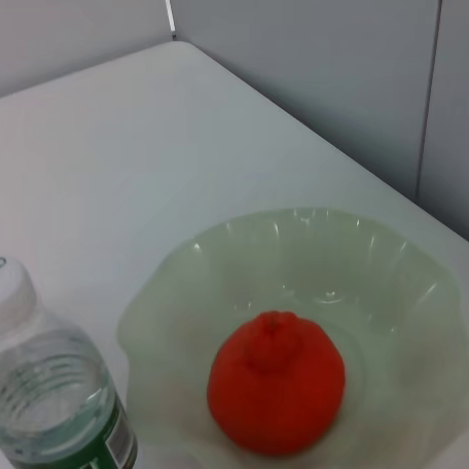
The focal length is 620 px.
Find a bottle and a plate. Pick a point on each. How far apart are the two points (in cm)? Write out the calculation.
Bottle: pixel (42, 387), depth ≈ 28.3 cm
Plate: pixel (412, 284), depth ≈ 43.3 cm
Difference across the image ≈ 19.3 cm
Depth difference = 43.3 − 28.3 = 15.0 cm
Distance = √(difference across the image² + depth difference²) = √(19.3² + 15.0²) = 24.4 cm
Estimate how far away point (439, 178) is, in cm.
53.8
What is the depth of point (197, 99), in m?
0.681
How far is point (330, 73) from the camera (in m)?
0.585
